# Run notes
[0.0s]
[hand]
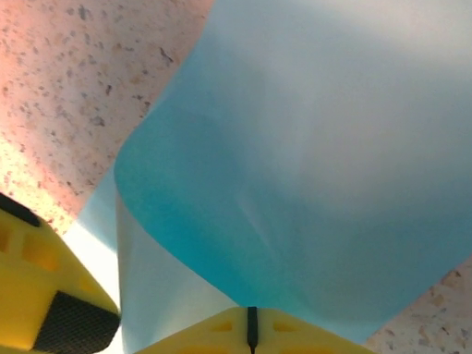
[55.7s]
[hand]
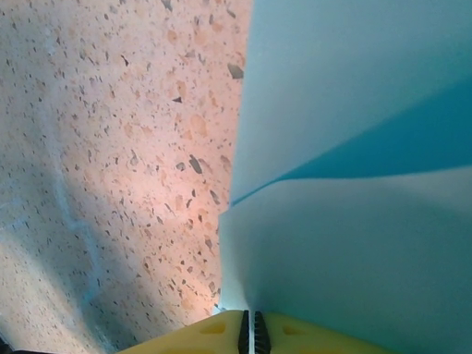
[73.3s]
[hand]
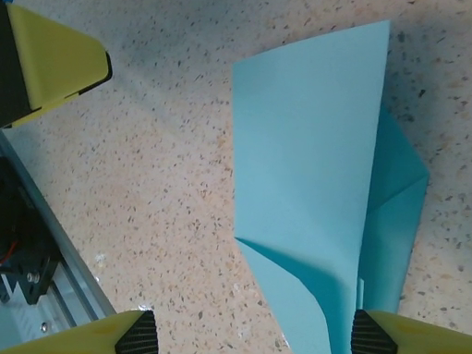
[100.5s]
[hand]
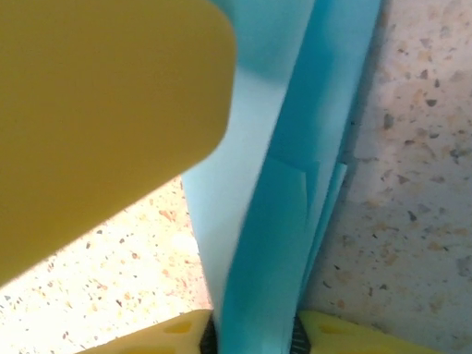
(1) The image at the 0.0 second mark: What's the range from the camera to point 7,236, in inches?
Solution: 3.6 inches
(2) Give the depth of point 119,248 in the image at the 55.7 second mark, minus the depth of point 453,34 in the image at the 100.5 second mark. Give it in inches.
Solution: 2.6 inches
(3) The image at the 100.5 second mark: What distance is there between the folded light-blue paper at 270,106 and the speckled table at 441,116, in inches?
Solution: 1.4 inches
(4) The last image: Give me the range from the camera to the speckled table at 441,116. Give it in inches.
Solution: 2.8 inches
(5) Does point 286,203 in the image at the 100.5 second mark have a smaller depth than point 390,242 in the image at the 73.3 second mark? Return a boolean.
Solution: True
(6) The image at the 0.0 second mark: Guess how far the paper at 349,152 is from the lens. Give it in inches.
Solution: 3.7 inches
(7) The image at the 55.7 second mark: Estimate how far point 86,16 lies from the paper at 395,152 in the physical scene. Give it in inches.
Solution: 3.6 inches
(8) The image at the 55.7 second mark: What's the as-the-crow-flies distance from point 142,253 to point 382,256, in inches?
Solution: 3.3 inches
